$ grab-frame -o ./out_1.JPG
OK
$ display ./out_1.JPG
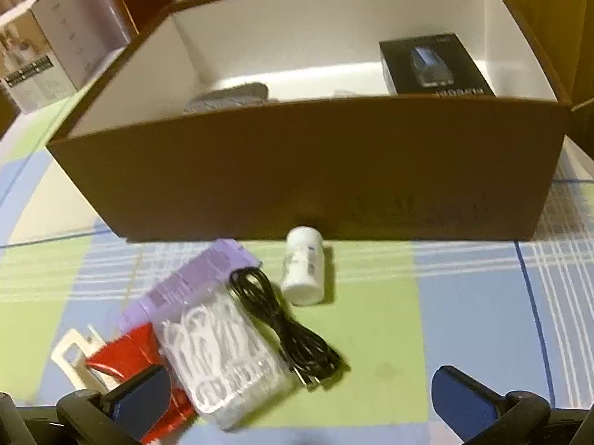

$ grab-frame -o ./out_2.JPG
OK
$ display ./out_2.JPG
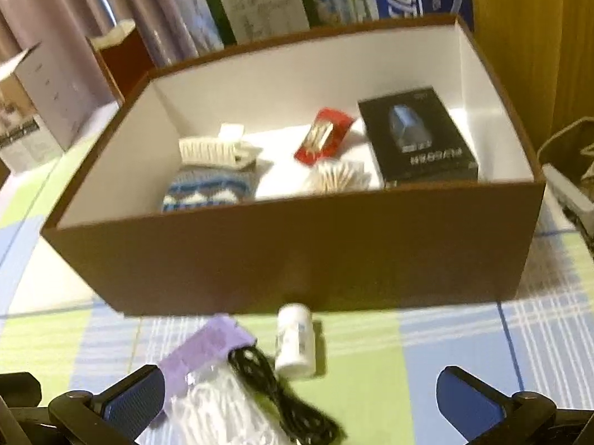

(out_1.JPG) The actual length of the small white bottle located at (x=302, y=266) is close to five centimetres.
